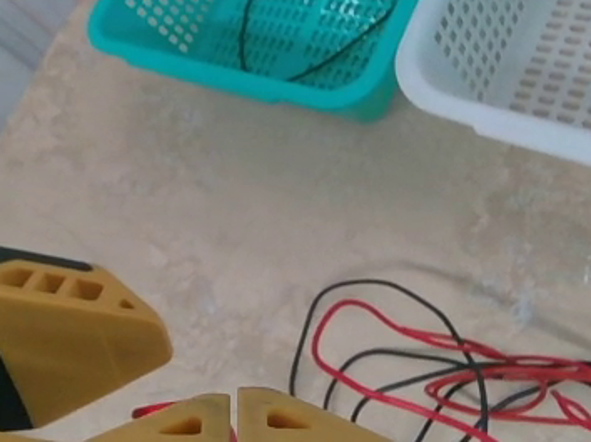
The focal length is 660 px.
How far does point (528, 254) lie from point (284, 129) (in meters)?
0.210

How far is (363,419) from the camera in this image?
44.2 centimetres

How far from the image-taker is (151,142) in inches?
23.09

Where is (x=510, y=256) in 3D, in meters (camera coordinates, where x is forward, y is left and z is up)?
(0.440, -0.137, -0.022)

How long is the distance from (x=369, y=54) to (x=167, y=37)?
7.04 inches

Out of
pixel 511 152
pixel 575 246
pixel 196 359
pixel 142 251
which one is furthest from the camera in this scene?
pixel 142 251

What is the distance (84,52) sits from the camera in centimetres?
66.0

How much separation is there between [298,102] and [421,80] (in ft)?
0.252

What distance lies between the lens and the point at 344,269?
480 millimetres

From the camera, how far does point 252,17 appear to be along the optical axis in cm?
58.2

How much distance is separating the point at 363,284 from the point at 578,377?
14.3 cm

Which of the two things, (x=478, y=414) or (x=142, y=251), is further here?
(x=142, y=251)

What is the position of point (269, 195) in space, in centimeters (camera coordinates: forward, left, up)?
(52.2, 2.1, 2.0)

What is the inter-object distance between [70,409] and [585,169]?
357 millimetres

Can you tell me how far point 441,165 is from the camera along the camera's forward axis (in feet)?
1.565

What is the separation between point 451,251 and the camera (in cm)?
45.6

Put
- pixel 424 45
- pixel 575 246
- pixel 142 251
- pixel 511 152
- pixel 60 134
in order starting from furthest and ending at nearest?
pixel 60 134, pixel 142 251, pixel 511 152, pixel 575 246, pixel 424 45

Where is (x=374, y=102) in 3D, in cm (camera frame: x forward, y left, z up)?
(47.6, -5.6, 8.5)

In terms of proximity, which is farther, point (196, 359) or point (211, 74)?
point (196, 359)

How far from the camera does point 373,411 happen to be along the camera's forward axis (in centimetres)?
44.2

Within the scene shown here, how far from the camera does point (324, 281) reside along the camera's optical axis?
48.2 cm

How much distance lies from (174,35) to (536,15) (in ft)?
0.967
